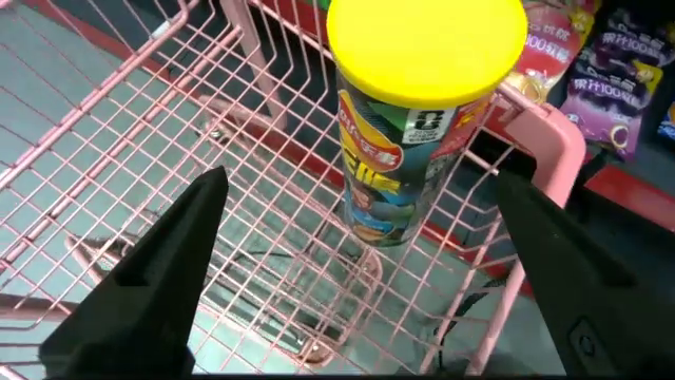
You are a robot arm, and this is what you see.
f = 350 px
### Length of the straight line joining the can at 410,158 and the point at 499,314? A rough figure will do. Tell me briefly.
Estimated: 10cm.

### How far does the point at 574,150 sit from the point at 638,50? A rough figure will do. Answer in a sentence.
I'd say 44cm.

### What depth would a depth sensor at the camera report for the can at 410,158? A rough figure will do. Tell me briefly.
Estimated at 15cm.

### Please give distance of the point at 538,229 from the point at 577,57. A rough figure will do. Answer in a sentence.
I'd say 52cm.

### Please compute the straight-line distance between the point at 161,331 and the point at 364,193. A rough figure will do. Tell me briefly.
14cm

